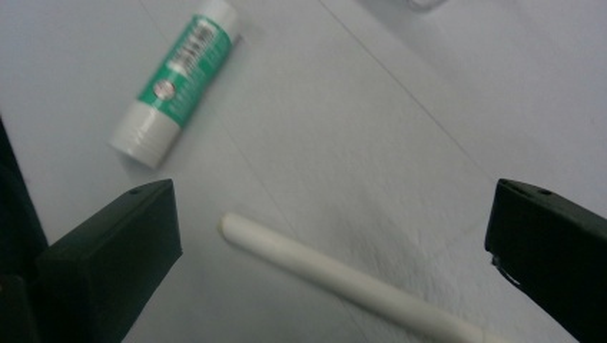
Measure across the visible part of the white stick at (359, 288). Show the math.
True size ≈ 1.2 cm
Edges: (354, 301), (366, 276)
Size in pixels = √((366 - 354)² + (301 - 276)²) = 28 px
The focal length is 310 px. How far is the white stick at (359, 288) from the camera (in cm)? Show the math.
Distance = focal length × true size / size in pixels = 310 × 1.2 / 28 = 13.3 cm
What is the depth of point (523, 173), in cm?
14.8
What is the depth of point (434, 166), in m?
0.153
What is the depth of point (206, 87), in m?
0.178
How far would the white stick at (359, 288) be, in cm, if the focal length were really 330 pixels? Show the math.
Distance = focal length × true size / size in pixels = 330 × 1.2 / 28 = 14.1 cm
